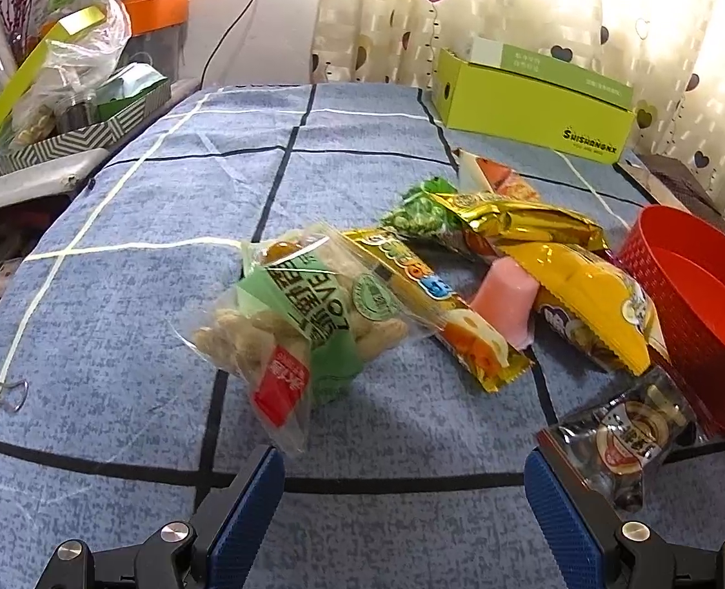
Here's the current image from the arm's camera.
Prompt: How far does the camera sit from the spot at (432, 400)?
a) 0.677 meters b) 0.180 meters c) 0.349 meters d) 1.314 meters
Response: b

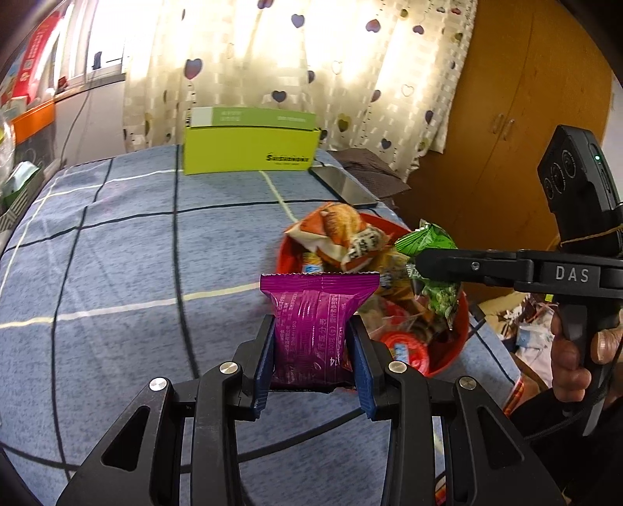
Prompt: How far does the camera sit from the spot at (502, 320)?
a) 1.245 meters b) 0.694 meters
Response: b

